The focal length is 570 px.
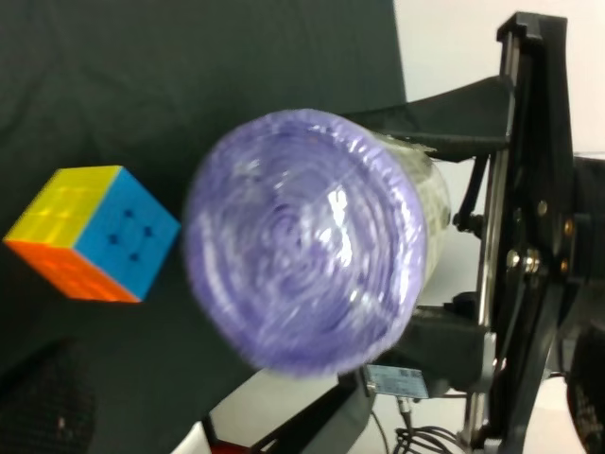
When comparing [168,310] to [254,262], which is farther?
[168,310]

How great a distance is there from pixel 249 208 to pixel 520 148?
12.6 cm

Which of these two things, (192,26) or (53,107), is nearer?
(53,107)

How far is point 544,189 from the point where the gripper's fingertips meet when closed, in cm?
11.0

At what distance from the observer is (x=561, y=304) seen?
0.182 meters

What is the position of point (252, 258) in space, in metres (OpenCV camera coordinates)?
(-0.012, 0.006, 0.125)

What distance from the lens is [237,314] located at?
12.7 centimetres

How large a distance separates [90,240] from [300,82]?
293mm

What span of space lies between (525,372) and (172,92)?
0.299m

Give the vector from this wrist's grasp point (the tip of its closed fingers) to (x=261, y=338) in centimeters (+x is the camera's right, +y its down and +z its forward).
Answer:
(-1.4, -0.7, 0.1)

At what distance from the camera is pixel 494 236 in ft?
0.704

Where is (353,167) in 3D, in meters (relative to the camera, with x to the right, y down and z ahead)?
(0.009, -0.013, 0.118)

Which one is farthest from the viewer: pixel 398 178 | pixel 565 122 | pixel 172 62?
pixel 172 62

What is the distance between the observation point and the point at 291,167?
12.1 centimetres

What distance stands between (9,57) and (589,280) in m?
0.298

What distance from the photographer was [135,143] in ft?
1.231

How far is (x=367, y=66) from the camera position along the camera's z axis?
0.648 meters

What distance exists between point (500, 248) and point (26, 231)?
24.1 cm

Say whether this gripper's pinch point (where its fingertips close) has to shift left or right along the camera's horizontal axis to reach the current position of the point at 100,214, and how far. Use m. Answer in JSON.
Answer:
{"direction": "left", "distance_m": 0.111}

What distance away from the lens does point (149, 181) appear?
0.384 meters

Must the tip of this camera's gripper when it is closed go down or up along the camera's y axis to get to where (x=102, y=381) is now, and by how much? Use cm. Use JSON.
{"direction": "down", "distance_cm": 6.6}

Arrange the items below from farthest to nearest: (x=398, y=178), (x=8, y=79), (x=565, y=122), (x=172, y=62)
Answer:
(x=172, y=62) > (x=8, y=79) > (x=565, y=122) > (x=398, y=178)

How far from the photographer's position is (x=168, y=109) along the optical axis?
0.395 metres

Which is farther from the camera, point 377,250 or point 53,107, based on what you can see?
point 53,107

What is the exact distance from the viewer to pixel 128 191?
31.3 cm

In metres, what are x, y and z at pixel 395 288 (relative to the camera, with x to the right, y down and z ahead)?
(0.018, 0.012, 0.117)
